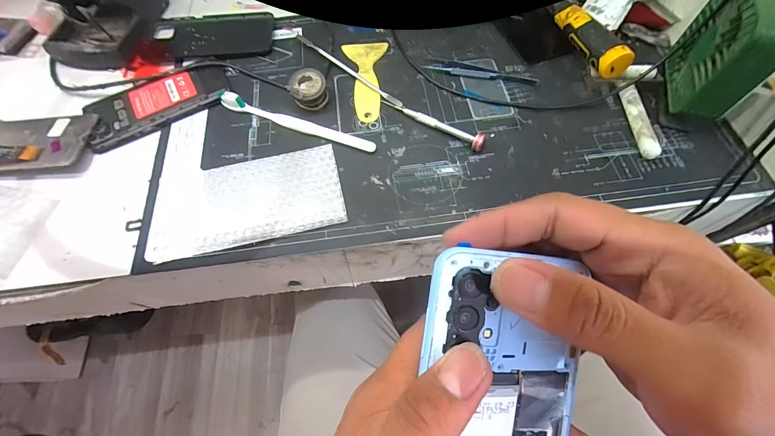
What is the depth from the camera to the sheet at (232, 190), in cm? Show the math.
Opposite edges: (151, 218), (347, 218)
Physical size across the view ≈ 19.6 cm
Apparent size = 347 - 151 = 196 px
Focal length ≈ 330 px
Depth = focal length * physical size / apparent size = 330 * 19.6 / 196 = 33.0 cm
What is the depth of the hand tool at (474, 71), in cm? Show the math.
Opposite edges: (425, 66), (537, 82)
Physical size across the view ≈ 13.2 cm
Apparent size = sqrt((537 - 425)^2 + (82 - 66)^2) = 113 px
Depth = focal length * physical size / apparent size = 330 * 13.2 / 113 = 38.5 cm
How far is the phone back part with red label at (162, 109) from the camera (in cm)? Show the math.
Opposite edges: (88, 137), (228, 81)
Physical size across the view ≈ 16.8 cm
Apparent size = sqrt((228 - 88)^2 + (137 - 81)^2) = 151 px
Depth = focal length * physical size / apparent size = 330 * 16.8 / 151 = 36.7 cm
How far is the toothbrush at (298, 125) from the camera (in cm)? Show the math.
Opposite edges: (220, 97), (374, 151)
Physical size across the view ≈ 17.4 cm
Apparent size = sqrt((374 - 220)^2 + (151 - 97)^2) = 163 px
Depth = focal length * physical size / apparent size = 330 * 17.4 / 163 = 35.2 cm
